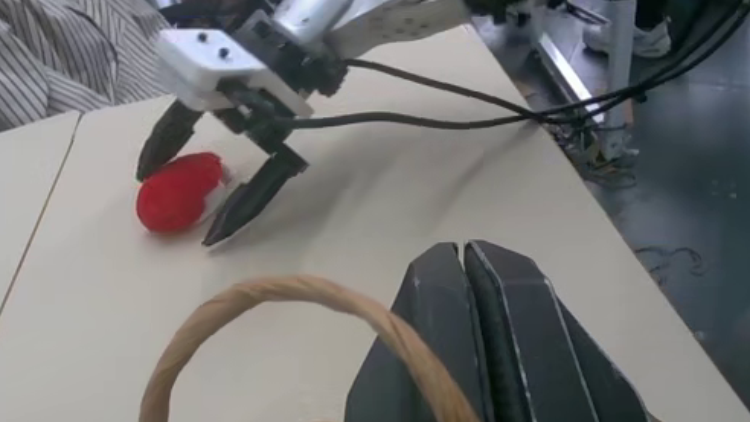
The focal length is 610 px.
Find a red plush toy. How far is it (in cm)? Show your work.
Position in the image: (185, 194)
Endpoints: (141, 222), (223, 166)
Size in the image = √((223 − 141)² + (222 − 166)²) = 99 px
Actual size ≈ 6.9 cm
Distance = focal length × actual size ÷ size in the image = 610 × 6.9 ÷ 99 = 42.5 cm
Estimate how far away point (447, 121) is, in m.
0.47
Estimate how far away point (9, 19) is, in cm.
81.9
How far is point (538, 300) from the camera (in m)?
0.07
